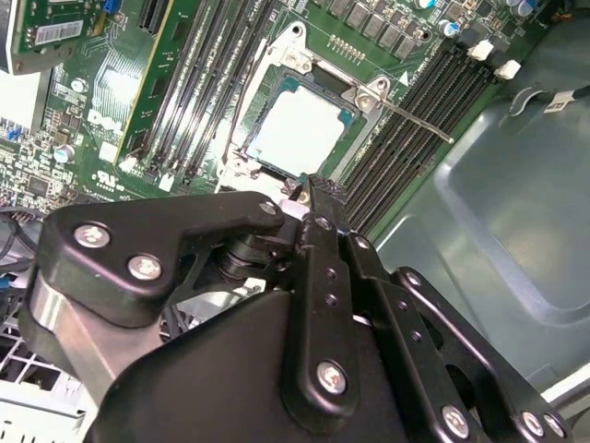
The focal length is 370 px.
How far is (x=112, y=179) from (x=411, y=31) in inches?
7.82

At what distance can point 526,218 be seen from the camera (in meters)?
0.167

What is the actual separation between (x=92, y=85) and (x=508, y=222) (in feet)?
0.758

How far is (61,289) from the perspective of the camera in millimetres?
65

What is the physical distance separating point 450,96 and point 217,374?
205 millimetres

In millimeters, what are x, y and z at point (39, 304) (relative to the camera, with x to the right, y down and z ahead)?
(-48, 16, 69)

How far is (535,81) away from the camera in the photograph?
0.193 metres

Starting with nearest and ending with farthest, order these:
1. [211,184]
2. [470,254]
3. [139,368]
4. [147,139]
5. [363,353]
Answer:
1. [139,368]
2. [363,353]
3. [470,254]
4. [147,139]
5. [211,184]

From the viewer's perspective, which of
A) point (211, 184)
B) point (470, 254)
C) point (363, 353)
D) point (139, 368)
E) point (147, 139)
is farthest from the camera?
point (211, 184)

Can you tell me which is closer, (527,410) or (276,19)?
(527,410)

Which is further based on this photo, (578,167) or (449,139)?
(449,139)

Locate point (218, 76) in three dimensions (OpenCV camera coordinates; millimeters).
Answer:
(-41, -79, 201)

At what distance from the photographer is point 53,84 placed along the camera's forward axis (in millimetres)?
202

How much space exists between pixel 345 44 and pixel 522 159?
0.359ft

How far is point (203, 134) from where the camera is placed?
8.62 inches

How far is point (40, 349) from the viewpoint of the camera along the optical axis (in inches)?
2.96

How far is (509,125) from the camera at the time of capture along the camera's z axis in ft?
0.663

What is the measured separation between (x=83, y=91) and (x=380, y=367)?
0.698ft

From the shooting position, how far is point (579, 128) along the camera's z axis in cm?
16.2

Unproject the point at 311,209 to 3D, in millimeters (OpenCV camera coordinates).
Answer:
(7, -4, 138)

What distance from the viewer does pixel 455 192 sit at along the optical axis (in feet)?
0.715

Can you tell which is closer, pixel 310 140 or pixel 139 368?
pixel 139 368

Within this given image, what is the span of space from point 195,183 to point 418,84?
0.486 ft
